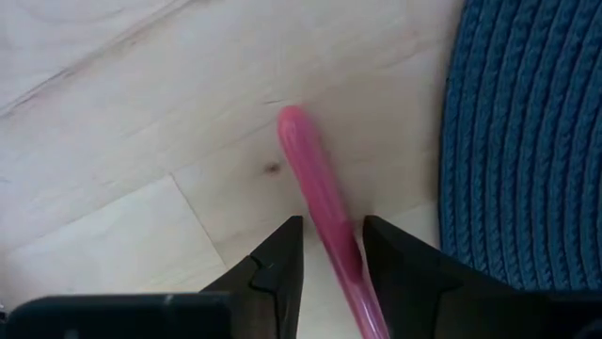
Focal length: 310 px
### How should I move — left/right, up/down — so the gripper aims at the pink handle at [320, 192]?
0.5 cm to the left, then 1.4 cm up

